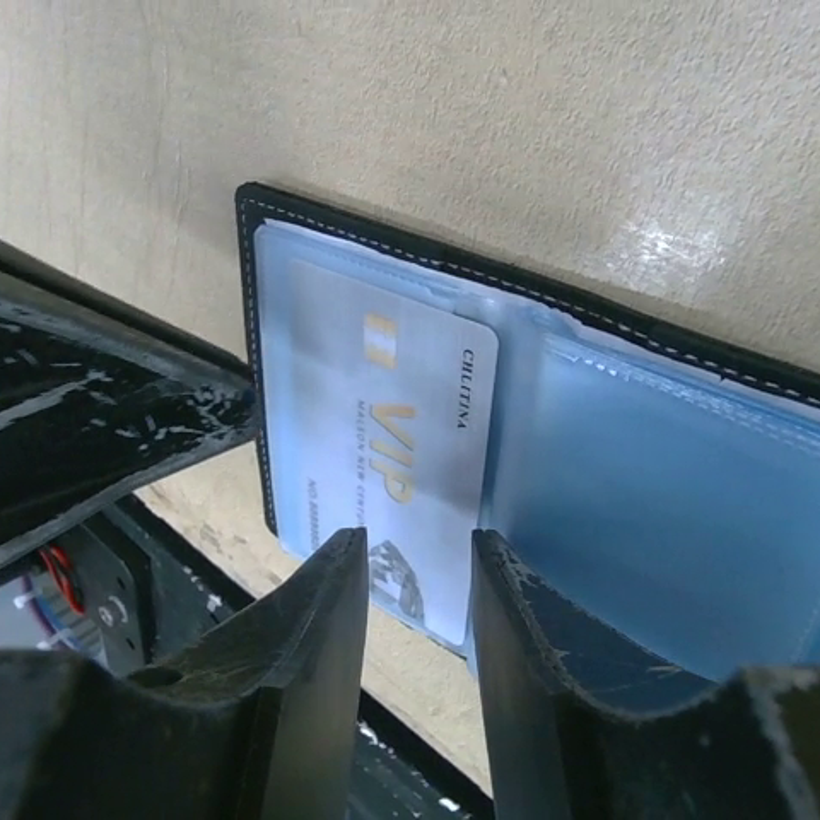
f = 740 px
Question: Give me the depth of the white credit card at <383, 410>. Measure in m. Use a full sentence.
Answer: The white credit card at <383, 410> appears at a camera distance of 0.162 m.

Question: Left/right offset of the white credit card at <383, 410> with respect to the end effector, in m? Use a full sentence.
Answer: The off-center distance of the white credit card at <383, 410> from the gripper centerline is 0.007 m to the left.

Question: Checking alignment with the card holder at <781, 520>: does the arm go left or right? Tell me briefly.
Answer: The card holder at <781, 520> lies to the gripper's right.

Question: Please tell me the depth of the card holder at <781, 520> as seen from the camera. Measure in m. Use a full sentence.
Answer: Looking through the camera, the card holder at <781, 520> is about 0.110 m away.

